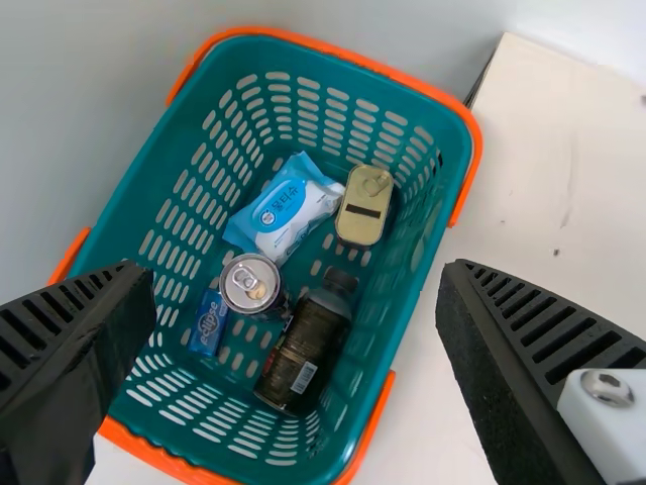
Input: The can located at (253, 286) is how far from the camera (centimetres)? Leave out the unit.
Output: 34.9
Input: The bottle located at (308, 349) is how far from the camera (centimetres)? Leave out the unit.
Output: 41.6
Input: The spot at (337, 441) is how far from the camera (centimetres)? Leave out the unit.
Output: 29.2
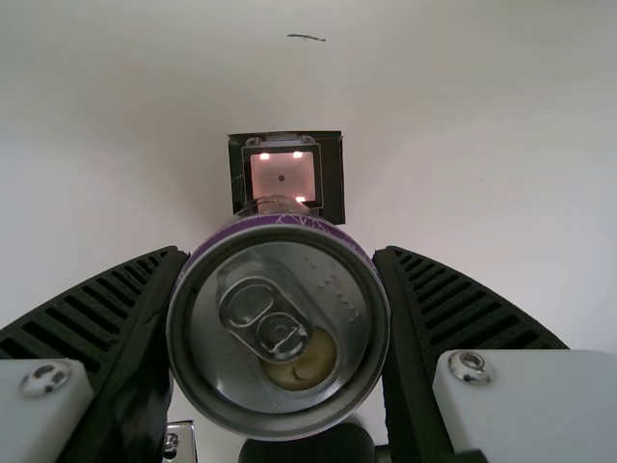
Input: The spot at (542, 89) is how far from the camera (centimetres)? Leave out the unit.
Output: 24.0
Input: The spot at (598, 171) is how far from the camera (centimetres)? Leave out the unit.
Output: 25.4
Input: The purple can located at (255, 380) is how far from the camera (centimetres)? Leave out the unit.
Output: 9.7
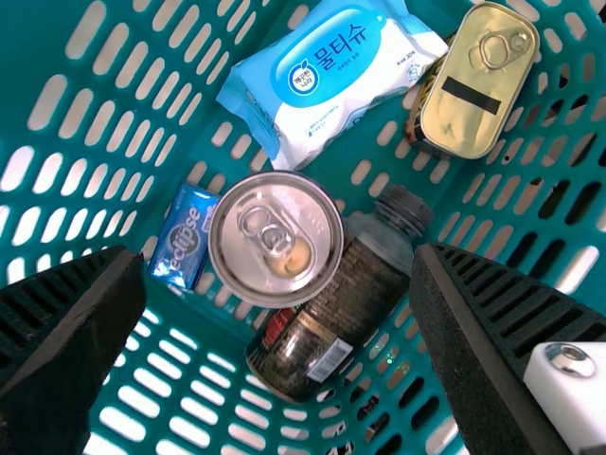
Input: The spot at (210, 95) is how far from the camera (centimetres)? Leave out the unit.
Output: 26.6
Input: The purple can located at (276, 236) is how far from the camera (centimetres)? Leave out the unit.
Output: 14.8
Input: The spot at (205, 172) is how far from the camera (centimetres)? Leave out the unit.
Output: 29.1
